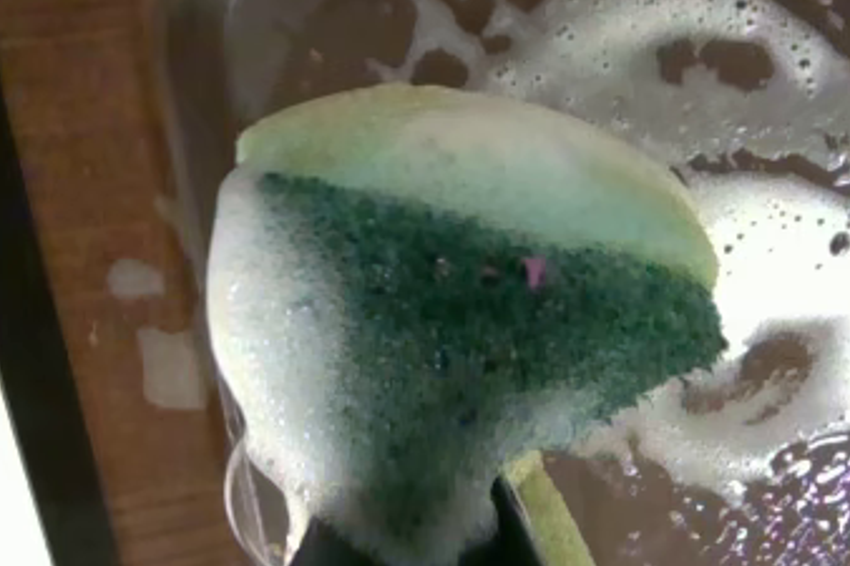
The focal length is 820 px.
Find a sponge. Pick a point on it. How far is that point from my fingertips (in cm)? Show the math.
Where the fingertips would meet: at (418, 479), depth ≈ 9.5 cm
Sponge: at (461, 262), depth ≈ 7.8 cm
Forward = object depth − fingertip depth = 7.8 − 9.5 = -1.7 cm
Right of the fingertips ≈ 0.4 cm
Down from the fingertips ≈ -2.7 cm
Total distance = √(forward² + right² + down²) = √((-1.7)² + 0.4² + (-2.7)²) = 3.2 cm
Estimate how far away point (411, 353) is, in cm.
7.8
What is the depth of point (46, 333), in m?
0.233
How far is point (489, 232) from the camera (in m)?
0.079
